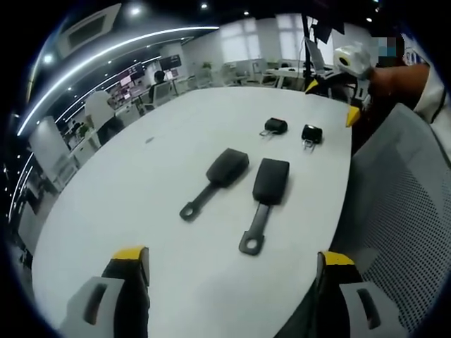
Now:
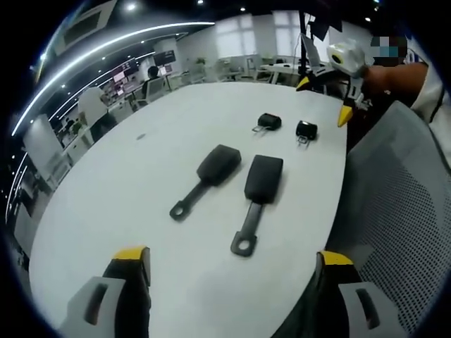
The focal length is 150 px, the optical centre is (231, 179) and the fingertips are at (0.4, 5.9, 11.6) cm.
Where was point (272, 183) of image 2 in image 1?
[279, 185]
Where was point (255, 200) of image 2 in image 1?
[262, 201]
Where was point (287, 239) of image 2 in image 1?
[293, 239]
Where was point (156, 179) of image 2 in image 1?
[165, 181]
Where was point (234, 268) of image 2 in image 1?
[242, 267]
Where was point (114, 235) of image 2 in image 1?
[121, 236]
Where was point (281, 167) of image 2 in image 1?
[287, 170]
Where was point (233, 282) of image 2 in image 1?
[241, 280]
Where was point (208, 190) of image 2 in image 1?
[218, 192]
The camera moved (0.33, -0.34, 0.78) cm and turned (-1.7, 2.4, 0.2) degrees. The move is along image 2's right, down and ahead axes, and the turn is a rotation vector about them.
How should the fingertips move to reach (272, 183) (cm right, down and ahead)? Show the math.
In image 1: (279, 185)
Lens distortion: small
Corrected for the turn = (279, 185) rotated by (1.7, -2.4, -0.2) degrees = (272, 180)
Disparity in y = 180 - 183 = -3 px, too small to triangulate
Depth by eye ≈ 20.9 cm
Right of the camera ≈ 5.9 cm
Down from the camera ≈ 0.6 cm
From the fingertips = (right, down, depth) - fingertips = (5.9, 0.6, 20.9) - (0.4, 5.9, 11.6) = (5.5, -5.3, 9.3) cm
Between the fingers? no
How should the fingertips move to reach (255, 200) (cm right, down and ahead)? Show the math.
In image 1: (262, 201)
Lens distortion: small
Corrected for the turn = (262, 201) rotated by (1.7, -2.4, -0.2) degrees = (255, 196)
Disparity in y = 196 - 200 = -4 px, too small to triangulate
Depth by eye ≈ 21.2 cm
Right of the camera = (x - centre x) * depth / focal length = (255 - 231) * 21.2 / 150 = 3.4 cm
Down from the camera = (y - centre y) * depth / focal length = (200 - 179) * 21.2 / 150 = 3.0 cm
From the fingertips = (right, down, depth) - fingertips = (3.4, 3.0, 21.2) - (0.4, 5.9, 11.6) = (3.0, -2.9, 9.6) cm
Between the fingers? no
